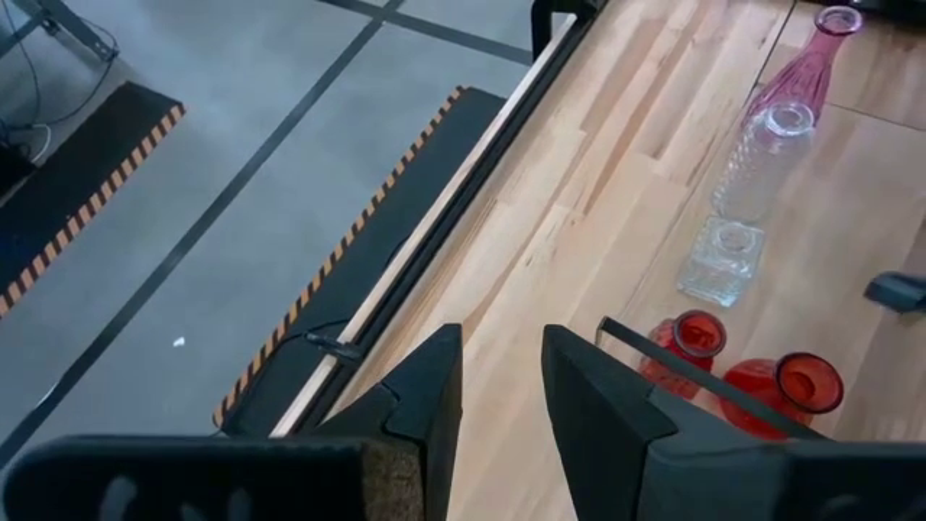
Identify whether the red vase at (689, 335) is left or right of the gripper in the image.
right
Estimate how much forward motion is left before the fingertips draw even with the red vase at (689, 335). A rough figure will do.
21 cm
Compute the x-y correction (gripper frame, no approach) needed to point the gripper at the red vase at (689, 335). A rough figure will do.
16 cm right / 11 cm down
